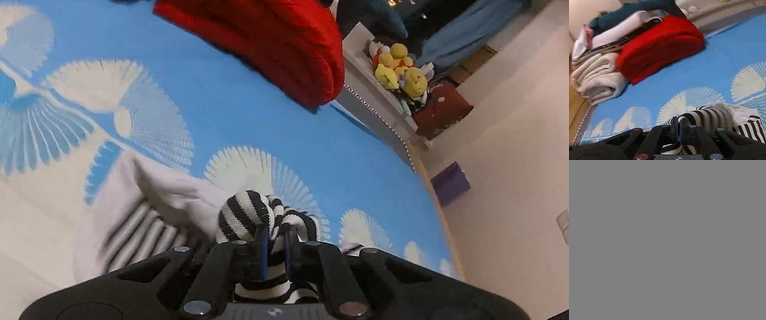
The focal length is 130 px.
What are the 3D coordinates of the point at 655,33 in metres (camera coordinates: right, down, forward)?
(-0.075, -0.271, 0.701)

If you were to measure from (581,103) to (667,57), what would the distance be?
985mm

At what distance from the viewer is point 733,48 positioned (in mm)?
574

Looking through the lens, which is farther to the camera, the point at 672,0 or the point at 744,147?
the point at 672,0

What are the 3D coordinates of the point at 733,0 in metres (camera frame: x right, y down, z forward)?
(0.585, -0.766, 0.889)

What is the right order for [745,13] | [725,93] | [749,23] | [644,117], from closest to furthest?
[725,93]
[644,117]
[749,23]
[745,13]

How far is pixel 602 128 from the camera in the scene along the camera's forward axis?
0.707m

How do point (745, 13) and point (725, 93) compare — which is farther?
point (745, 13)

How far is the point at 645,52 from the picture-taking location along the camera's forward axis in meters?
0.732

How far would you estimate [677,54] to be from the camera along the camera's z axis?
29.79 inches

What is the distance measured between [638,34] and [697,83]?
524mm

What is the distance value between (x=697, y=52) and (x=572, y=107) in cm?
118.8

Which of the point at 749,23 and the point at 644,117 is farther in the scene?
the point at 749,23

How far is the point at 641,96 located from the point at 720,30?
69.3 centimetres

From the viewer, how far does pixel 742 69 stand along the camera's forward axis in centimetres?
43.7

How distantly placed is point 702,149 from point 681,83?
54.1 cm

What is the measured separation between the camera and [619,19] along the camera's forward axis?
2.728 ft

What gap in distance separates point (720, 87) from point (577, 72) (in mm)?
1118

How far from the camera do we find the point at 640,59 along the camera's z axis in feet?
2.489

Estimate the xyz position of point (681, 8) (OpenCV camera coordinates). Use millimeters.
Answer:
(117, -688, 1072)

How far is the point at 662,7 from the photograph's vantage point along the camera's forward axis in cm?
77.8

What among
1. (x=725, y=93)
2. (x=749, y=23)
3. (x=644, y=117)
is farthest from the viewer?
(x=749, y=23)

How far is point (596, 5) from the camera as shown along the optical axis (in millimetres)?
1036
